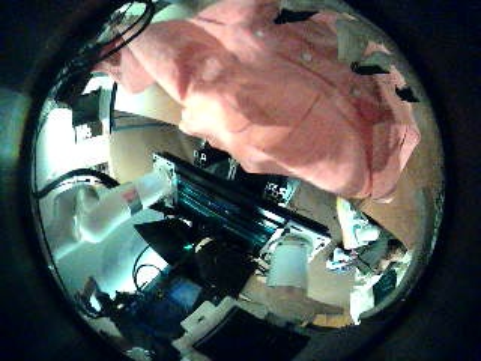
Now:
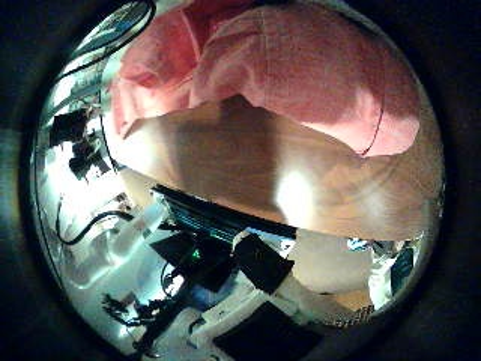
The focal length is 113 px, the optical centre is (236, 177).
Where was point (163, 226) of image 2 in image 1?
[156, 205]
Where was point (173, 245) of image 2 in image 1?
[162, 232]
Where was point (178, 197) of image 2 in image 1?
[195, 171]
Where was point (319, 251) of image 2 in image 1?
hidden
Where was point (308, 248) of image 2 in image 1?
hidden
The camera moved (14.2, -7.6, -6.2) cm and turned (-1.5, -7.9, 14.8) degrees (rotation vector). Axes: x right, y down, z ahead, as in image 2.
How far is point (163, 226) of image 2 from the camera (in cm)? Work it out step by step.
Same point in image 1: (156, 205)
Lens distortion: too large to triangulate
Estimated depth ~ 45.5 cm
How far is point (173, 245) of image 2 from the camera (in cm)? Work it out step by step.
Same point in image 1: (162, 232)
Lens distortion: too large to triangulate
Estimated depth ~ 43.3 cm
